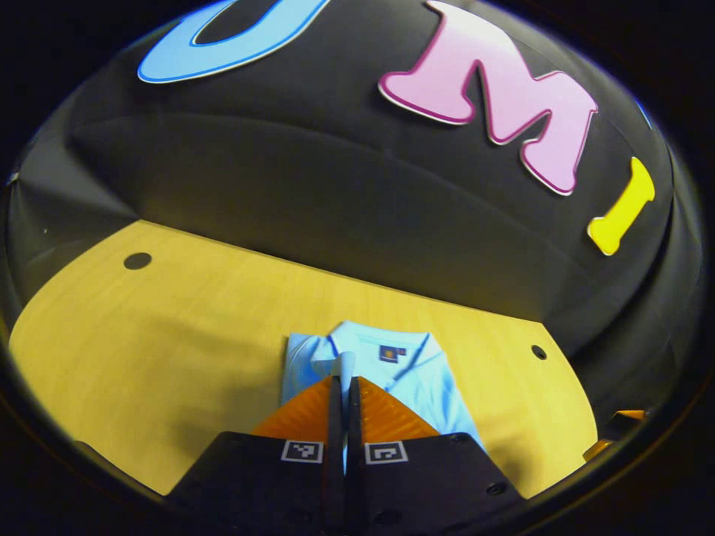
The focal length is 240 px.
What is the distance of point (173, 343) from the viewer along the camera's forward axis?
200 mm

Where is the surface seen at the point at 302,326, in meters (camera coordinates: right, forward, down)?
(-0.073, 0.306, 0.088)

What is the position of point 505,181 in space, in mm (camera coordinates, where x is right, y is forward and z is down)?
(203, 265, -136)

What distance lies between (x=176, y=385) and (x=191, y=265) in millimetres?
232

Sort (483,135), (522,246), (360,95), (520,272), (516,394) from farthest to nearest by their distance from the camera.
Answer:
(520,272) → (522,246) → (516,394) → (483,135) → (360,95)

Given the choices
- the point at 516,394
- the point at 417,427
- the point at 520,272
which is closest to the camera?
the point at 417,427

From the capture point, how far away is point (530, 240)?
1.094 feet

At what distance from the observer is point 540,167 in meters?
0.239

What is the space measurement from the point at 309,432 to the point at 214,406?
0.170 m

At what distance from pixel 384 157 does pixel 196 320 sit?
0.321m

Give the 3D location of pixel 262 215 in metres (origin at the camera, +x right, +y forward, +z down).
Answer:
(-0.142, 0.334, -0.090)

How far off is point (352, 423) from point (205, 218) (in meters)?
0.406

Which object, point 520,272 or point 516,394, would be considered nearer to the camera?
point 516,394

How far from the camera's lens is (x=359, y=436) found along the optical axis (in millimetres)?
70

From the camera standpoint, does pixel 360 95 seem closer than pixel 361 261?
Yes

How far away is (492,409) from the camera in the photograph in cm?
24.2

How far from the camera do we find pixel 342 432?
0.075 meters

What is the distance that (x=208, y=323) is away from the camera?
24.9cm

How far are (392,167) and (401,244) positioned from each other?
13.8 cm

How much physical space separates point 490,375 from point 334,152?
0.429 meters

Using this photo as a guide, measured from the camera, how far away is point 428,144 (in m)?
0.239

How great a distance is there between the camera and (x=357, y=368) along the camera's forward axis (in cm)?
27.7

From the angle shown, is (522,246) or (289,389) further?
(522,246)
